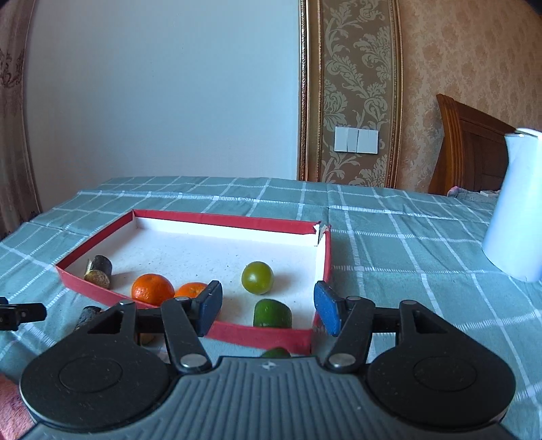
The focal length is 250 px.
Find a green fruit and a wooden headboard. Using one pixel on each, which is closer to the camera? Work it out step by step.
Green fruit: at (256, 278), depth: about 25.1 cm
Wooden headboard: at (473, 158), depth: about 83.5 cm
Compare the depths: 25.1 < 83.5
Answer: green fruit
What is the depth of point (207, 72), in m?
0.76
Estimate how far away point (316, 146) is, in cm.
83.3
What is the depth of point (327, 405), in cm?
4.1
